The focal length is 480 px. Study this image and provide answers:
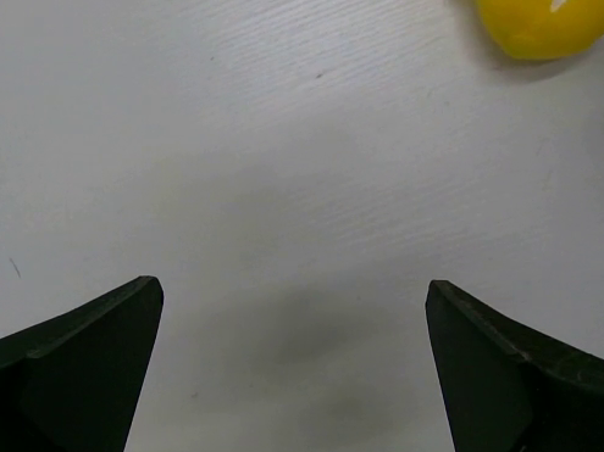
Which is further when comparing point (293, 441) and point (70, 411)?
point (293, 441)

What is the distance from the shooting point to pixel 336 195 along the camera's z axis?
0.284m

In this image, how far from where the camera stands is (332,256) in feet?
0.953

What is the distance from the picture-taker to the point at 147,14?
0.892 ft

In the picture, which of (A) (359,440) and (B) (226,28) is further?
(A) (359,440)

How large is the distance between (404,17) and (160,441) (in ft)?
1.003

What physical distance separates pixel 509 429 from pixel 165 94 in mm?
253

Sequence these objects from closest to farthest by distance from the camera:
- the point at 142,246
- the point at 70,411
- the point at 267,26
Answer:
1. the point at 70,411
2. the point at 267,26
3. the point at 142,246

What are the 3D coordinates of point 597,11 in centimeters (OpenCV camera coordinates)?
(13.5, -9.8, 21.6)

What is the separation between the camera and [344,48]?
27.0cm

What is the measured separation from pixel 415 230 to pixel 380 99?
0.261 ft

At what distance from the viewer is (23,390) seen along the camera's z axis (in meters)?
0.081

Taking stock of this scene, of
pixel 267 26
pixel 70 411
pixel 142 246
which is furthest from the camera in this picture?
pixel 142 246

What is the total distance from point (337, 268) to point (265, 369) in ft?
0.266

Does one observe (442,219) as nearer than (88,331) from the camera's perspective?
No

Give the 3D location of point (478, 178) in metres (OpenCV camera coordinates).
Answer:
(0.103, -0.028, 0.279)

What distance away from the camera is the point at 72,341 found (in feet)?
0.320

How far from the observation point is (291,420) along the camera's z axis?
1.018 feet

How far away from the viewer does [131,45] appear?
0.903ft

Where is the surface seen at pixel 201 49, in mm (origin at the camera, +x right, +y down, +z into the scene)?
(-57, -100, 274)

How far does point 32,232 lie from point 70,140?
63 millimetres

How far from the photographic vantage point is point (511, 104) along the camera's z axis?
0.888ft

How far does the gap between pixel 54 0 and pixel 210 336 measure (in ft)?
0.711
